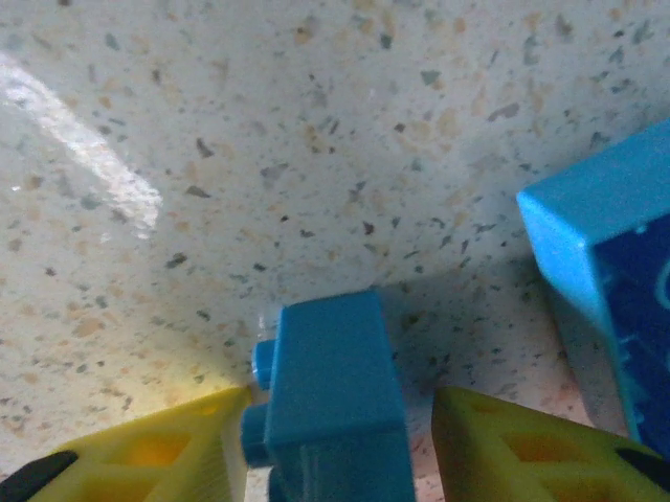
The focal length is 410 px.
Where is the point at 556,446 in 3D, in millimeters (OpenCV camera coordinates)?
(37, 32, 68)

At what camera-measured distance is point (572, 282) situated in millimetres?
63

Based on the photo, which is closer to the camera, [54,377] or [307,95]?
[307,95]

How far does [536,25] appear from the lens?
2.38 inches

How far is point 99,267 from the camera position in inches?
2.94

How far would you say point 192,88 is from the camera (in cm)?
6.2

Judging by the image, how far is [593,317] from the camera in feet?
0.202

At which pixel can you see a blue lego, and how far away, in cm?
(330, 388), 6.1 cm

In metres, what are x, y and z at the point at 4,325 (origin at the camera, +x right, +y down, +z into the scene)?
(-0.065, 0.014, 0.079)

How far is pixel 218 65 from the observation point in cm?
6.0

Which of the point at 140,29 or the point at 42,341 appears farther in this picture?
the point at 42,341

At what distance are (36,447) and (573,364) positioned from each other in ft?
0.408

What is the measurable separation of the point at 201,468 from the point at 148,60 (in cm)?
6.1

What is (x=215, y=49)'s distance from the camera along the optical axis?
0.059 m

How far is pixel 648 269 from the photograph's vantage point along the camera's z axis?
2.17 inches
